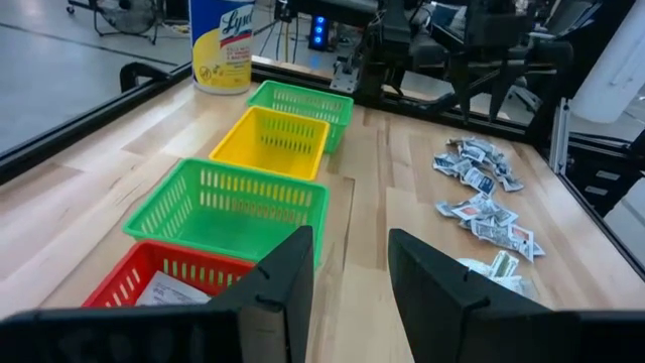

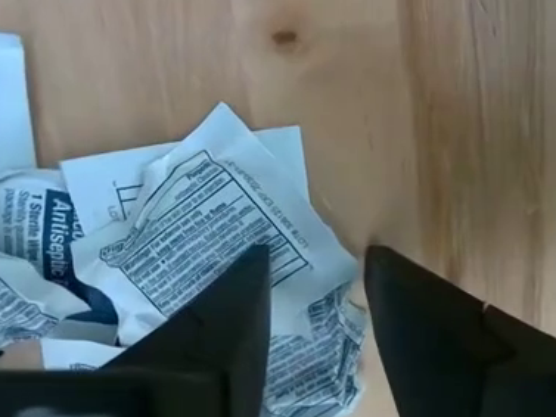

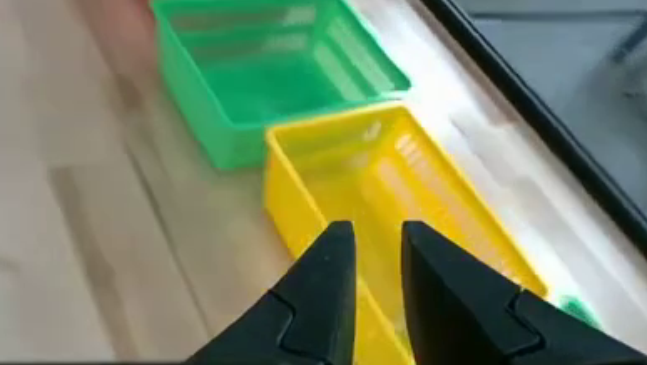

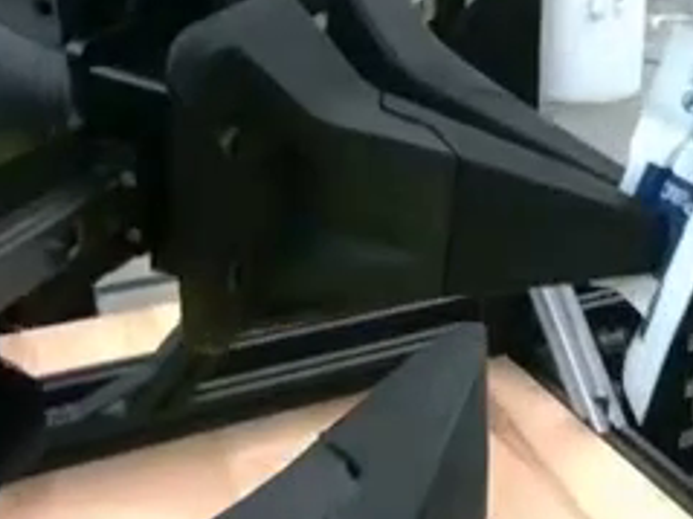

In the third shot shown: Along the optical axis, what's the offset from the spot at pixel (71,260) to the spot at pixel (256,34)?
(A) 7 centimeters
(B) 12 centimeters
(B) 12 centimeters
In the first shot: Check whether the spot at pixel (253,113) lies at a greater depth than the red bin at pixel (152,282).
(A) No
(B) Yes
(B) Yes
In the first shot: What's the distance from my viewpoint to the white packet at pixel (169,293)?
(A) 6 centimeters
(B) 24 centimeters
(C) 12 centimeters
(B) 24 centimeters
